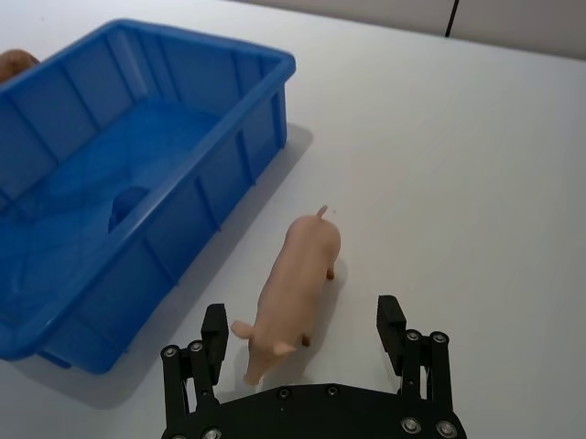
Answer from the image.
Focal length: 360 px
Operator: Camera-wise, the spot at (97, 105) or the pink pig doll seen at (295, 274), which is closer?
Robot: the pink pig doll seen at (295, 274)
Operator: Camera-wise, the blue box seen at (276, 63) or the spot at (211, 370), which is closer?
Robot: the spot at (211, 370)
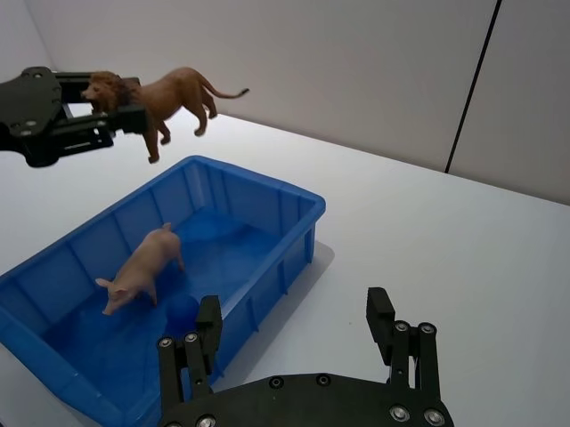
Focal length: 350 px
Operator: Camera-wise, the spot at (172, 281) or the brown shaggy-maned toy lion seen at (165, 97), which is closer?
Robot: the brown shaggy-maned toy lion seen at (165, 97)
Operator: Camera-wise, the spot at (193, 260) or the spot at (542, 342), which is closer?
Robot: the spot at (542, 342)
